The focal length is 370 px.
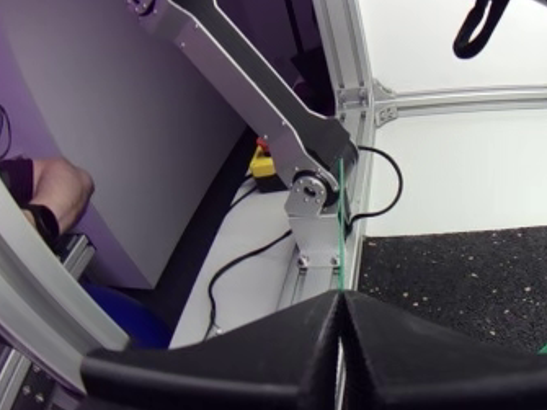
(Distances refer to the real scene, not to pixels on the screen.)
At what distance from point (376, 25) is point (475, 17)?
1.656 feet

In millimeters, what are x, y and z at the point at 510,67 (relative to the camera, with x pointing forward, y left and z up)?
(592, -459, 279)

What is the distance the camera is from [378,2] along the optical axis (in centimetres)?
60.4

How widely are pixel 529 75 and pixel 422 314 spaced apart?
571 mm

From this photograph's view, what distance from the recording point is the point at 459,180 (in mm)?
504

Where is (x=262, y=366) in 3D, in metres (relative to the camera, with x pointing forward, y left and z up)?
(0.048, 0.002, -0.022)

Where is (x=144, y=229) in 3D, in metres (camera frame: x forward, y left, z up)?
(1.532, 0.559, -0.104)

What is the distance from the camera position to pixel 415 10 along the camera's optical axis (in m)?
0.589

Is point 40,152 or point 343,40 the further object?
point 40,152

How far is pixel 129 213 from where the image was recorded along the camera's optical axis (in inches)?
57.38

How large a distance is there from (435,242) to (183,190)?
60.02 inches

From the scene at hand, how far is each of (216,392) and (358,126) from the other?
2.113 feet

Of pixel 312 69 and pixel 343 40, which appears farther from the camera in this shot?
pixel 312 69

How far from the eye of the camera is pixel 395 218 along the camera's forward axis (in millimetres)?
485

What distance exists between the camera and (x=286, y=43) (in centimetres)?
266.5

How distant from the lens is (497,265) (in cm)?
35.8

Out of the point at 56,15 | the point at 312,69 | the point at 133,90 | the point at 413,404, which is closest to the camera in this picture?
the point at 413,404

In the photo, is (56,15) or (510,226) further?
(56,15)

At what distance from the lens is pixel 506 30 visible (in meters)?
0.547

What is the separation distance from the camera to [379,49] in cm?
66.5

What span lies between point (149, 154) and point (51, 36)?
686mm

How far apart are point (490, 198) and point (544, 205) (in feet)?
0.262

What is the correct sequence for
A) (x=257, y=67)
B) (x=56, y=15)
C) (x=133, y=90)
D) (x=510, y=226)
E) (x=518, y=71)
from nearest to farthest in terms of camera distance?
(x=257, y=67), (x=510, y=226), (x=518, y=71), (x=56, y=15), (x=133, y=90)
